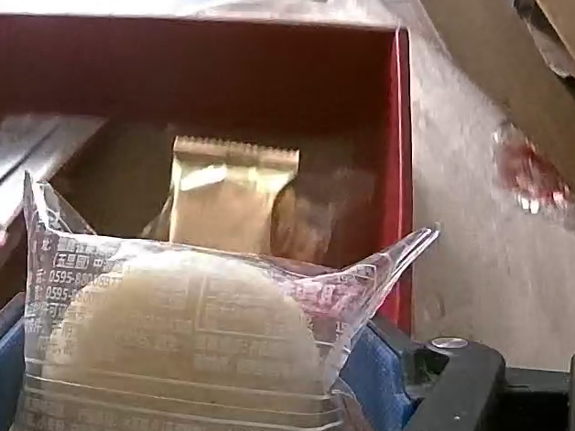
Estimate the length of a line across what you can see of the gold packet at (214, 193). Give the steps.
Actual size ≈ 4.1 cm
Endpoints: (171, 187), (274, 202)
Size in the image = √((274 − 171)² + (202 − 187)²) = 104 px
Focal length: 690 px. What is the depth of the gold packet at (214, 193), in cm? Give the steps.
Distance = focal length × actual size ÷ size in the image = 690 × 4.1 ÷ 104 = 27.2 cm
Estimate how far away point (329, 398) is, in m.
0.11
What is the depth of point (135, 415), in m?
0.10
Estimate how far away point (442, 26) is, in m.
0.65
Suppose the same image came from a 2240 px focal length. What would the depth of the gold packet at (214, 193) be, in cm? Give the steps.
Distance = focal length × actual size ÷ size in the image = 2240 × 4.1 ÷ 104 = 88.3 cm
